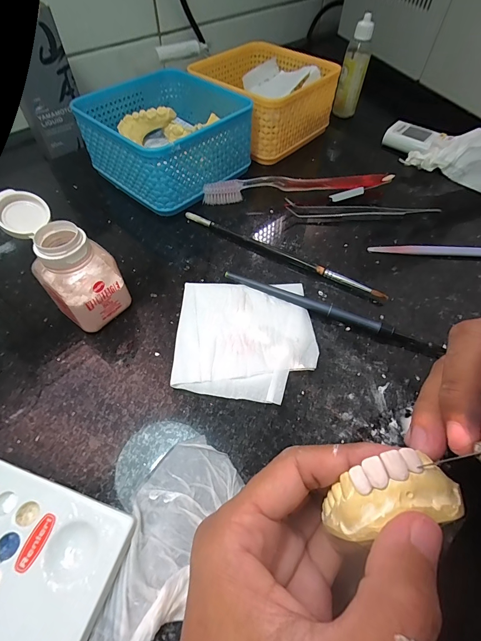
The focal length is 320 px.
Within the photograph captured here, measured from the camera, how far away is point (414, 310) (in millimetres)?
242

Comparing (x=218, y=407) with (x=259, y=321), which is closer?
(x=218, y=407)

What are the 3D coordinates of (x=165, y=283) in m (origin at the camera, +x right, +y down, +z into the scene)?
(-0.060, -0.030, 0.253)

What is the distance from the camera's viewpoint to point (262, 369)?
0.669 ft

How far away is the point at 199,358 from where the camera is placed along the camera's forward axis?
8.25 inches

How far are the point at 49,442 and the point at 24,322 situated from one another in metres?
0.096

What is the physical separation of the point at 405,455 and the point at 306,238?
8.25 inches

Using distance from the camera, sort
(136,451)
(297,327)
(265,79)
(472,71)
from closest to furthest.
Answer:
(136,451)
(297,327)
(265,79)
(472,71)

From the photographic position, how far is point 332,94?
36.0 cm

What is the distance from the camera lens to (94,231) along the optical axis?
28.6cm

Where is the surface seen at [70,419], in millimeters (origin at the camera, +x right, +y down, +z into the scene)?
(-102, 60, 191)

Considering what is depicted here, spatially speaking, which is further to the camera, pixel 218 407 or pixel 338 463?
pixel 218 407

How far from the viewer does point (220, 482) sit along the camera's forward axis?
17.3 cm

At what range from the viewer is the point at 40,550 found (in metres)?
0.147

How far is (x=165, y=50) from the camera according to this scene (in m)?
0.403

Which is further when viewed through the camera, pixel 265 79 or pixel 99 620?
pixel 265 79

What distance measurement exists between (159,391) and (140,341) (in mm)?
41

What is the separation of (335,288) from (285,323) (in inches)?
2.32

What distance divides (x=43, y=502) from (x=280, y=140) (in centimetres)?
36.1

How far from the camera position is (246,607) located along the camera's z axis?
0.100 meters

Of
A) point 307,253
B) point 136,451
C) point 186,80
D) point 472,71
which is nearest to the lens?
point 136,451

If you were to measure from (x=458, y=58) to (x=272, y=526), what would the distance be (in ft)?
2.281

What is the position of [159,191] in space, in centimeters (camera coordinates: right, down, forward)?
(-7.1, -11.3, 27.8)
